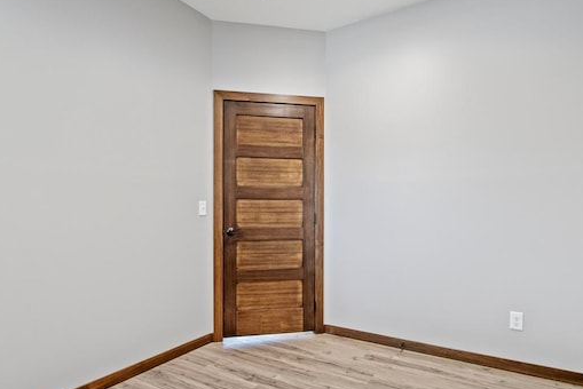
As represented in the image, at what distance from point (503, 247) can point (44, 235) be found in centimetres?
286

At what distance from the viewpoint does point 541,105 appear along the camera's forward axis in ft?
8.19

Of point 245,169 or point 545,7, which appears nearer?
point 545,7

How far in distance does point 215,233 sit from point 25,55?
5.73ft

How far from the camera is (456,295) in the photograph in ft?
9.11

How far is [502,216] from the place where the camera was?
8.56ft

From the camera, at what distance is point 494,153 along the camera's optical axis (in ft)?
8.71

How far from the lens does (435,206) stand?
288 centimetres

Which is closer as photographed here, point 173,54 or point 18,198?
point 18,198

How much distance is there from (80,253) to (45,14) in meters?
1.33

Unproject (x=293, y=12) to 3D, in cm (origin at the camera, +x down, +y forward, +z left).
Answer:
(-144, 306, -2)

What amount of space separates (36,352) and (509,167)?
3088mm

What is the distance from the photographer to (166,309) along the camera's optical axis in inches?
109

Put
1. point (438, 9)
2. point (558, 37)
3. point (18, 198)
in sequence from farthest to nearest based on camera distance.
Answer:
point (438, 9) > point (558, 37) > point (18, 198)

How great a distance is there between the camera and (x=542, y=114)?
2489mm

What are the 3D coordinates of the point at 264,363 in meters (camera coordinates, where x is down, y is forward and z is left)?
(1.22, 2.69, 0.20)

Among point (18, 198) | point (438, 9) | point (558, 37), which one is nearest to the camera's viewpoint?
point (18, 198)

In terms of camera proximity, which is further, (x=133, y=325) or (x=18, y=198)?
(x=133, y=325)

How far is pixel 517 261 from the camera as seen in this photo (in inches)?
100

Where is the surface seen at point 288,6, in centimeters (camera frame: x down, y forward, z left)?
(-145, 297, 3)

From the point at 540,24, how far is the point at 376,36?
45.2 inches

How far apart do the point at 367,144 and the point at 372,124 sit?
174 millimetres

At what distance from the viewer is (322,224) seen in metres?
3.36
